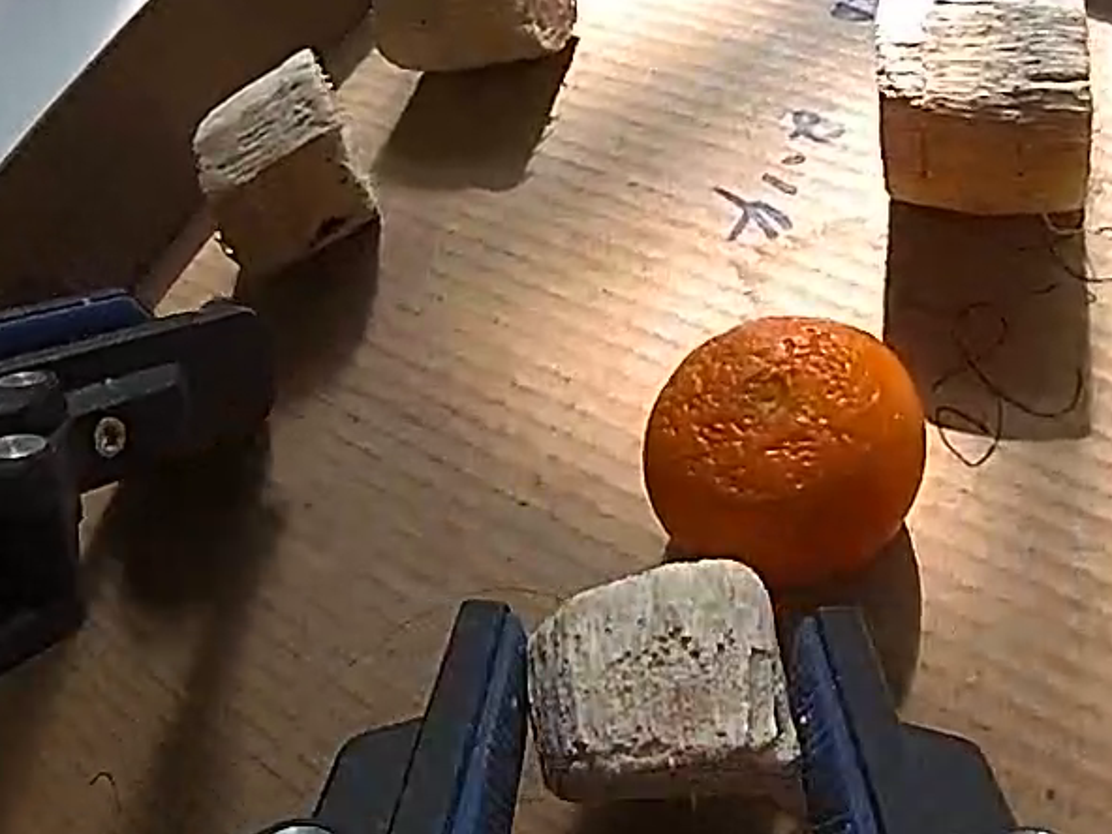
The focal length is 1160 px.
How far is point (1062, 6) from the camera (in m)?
0.147
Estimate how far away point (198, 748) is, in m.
0.150
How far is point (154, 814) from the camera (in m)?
0.146
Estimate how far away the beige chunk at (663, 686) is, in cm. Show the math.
Real span ≈ 2.5 cm
Edges: (663, 564), (663, 799)
Span in pixels = 799 − 564 = 235 px
Distance = focal length × real span / span in pixels = 1160 × 2.5 / 235 = 12.3 cm
